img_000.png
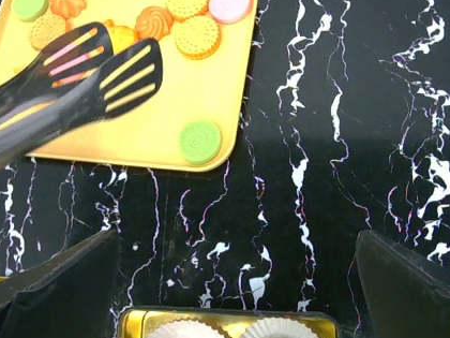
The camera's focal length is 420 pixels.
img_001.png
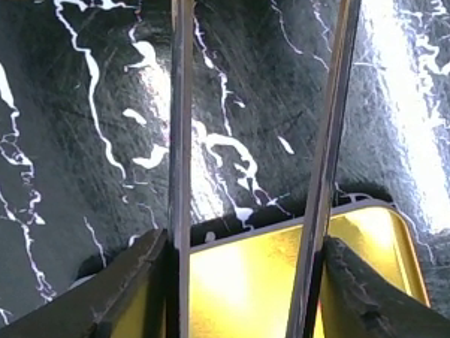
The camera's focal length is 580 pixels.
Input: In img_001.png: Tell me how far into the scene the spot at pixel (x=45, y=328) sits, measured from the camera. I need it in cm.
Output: 8.6 centimetres
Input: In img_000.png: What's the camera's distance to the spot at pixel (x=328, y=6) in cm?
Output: 43.5 centimetres
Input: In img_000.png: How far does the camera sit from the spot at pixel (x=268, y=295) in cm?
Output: 36.0 centimetres
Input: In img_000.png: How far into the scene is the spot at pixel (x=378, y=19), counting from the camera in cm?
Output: 41.9 centimetres
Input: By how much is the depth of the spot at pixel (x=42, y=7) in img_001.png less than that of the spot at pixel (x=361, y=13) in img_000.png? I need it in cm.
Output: 17.2 centimetres
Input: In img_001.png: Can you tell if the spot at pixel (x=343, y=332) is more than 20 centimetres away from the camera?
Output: no
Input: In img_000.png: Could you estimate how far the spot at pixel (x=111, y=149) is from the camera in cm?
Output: 43.3 centimetres
